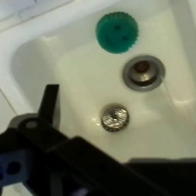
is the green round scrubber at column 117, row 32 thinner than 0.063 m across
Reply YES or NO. NO.
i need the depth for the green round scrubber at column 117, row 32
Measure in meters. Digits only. 0.699
